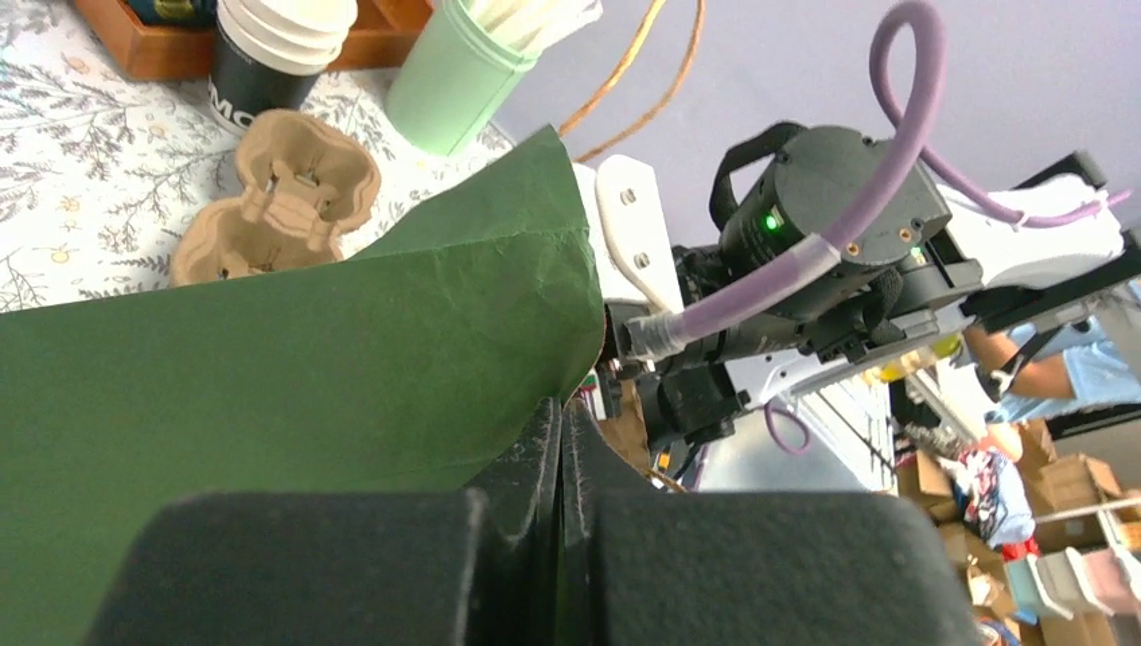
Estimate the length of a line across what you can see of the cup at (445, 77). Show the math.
True size ~ 9.9 cm
Endpoints: (410, 52), (493, 112)
Size in the image = sqrt((493 - 410)**2 + (112 - 52)**2) = 102 px
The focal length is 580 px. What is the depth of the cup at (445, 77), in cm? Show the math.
Depth = focal length * true size / size in the image = 580 * 9.9 / 102 = 56.3 cm
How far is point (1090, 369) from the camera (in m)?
1.359
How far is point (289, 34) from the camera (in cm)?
41.6
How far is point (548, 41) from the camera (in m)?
0.572
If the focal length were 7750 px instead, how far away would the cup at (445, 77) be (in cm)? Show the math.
Depth = focal length * true size / size in the image = 7750 * 9.9 / 102 = 752.2 cm
